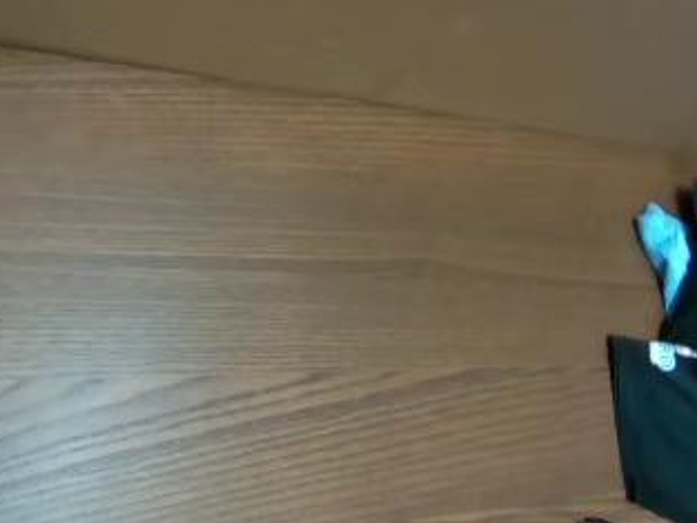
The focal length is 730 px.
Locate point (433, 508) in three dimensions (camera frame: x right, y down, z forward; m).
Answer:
(0.066, 0.200, 0.598)

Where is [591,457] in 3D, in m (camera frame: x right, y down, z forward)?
(0.221, 0.183, 0.713)

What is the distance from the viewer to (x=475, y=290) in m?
0.701

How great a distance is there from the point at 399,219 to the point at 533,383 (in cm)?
19.7

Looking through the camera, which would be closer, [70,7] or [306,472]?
[70,7]

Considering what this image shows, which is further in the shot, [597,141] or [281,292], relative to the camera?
[597,141]

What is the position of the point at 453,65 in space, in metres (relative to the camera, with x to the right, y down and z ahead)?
(0.088, -0.171, 0.663)

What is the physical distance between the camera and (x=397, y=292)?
2.133 feet

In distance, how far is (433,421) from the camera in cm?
62.7

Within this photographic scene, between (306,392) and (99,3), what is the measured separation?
32.8cm

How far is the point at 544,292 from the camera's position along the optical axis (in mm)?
750

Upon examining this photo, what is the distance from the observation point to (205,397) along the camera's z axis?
1.709ft

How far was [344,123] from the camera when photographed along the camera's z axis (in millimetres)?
680

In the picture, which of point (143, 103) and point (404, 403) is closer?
point (143, 103)

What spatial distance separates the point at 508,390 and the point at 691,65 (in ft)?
1.138

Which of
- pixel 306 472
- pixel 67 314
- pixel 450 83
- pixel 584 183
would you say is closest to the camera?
pixel 67 314

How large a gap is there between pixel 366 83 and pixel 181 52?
0.177 m

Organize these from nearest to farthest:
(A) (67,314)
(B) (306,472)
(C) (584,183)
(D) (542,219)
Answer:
1. (A) (67,314)
2. (B) (306,472)
3. (D) (542,219)
4. (C) (584,183)

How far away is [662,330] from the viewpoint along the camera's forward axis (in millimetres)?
825

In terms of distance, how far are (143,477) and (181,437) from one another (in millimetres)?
39

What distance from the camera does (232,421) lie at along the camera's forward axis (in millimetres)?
526

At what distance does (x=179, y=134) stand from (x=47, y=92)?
108 millimetres

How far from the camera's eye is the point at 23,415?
1.460 ft
